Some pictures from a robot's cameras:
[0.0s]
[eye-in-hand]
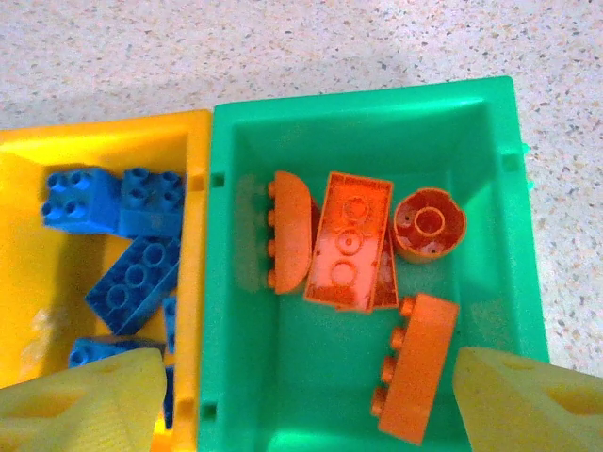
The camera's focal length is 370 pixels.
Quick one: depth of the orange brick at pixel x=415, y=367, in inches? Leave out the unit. 6.4
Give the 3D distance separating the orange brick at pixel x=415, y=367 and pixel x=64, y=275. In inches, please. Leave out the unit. 7.7
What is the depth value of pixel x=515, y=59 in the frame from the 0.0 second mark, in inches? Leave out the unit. 8.5
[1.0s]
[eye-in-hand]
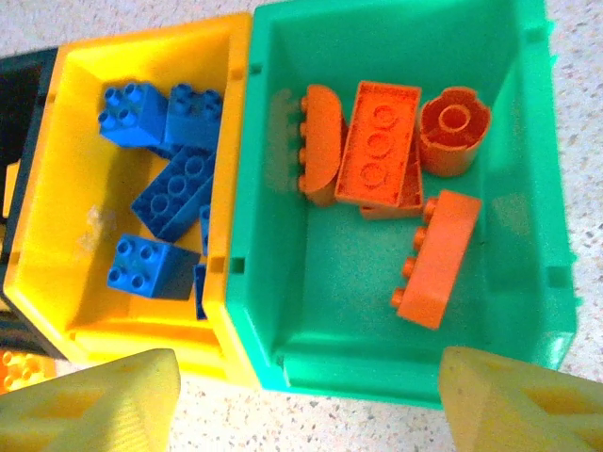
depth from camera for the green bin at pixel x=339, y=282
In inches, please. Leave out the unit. 8.3
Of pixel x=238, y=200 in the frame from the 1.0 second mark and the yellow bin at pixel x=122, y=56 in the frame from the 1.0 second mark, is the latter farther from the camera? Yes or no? Yes
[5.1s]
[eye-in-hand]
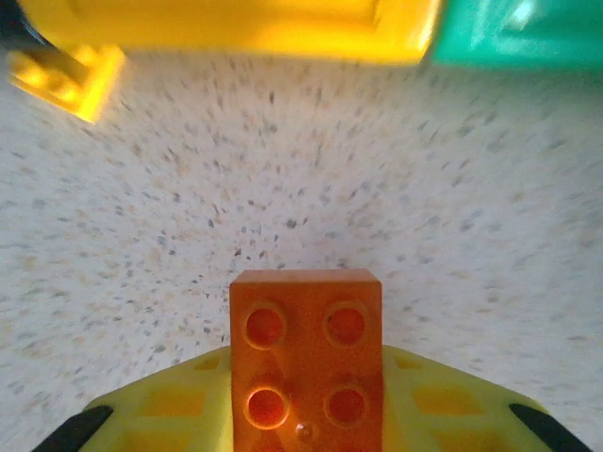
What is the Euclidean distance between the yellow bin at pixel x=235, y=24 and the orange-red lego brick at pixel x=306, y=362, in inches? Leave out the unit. 3.7
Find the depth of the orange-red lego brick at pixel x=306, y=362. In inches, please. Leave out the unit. 2.9
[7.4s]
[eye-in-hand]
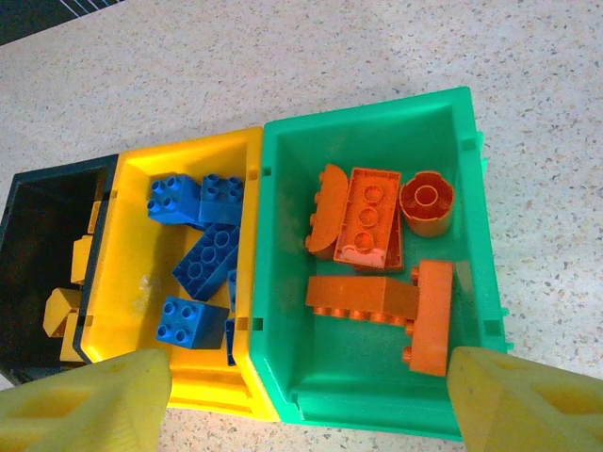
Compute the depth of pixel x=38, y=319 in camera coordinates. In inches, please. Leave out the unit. 12.4
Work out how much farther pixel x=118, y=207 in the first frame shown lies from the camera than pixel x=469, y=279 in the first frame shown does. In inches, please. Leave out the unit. 1.5
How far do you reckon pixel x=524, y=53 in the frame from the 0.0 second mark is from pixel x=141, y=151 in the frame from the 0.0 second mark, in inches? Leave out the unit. 8.8
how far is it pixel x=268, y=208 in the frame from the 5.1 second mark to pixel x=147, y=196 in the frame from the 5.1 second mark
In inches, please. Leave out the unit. 1.9
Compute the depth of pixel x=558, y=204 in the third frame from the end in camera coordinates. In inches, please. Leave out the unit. 4.8
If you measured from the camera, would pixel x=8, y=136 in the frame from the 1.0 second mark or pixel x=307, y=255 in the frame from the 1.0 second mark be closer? pixel x=307, y=255 in the frame from the 1.0 second mark
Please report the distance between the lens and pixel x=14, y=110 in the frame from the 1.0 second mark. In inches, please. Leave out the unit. 10.6
